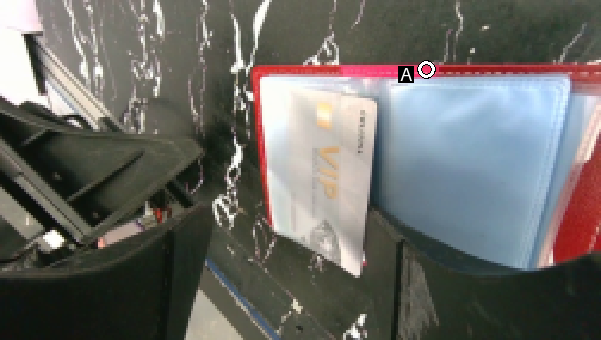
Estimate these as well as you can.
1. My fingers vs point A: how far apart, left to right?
Around 5.6 centimeters to the right.
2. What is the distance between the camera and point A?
I'd estimate 11.7 centimeters.
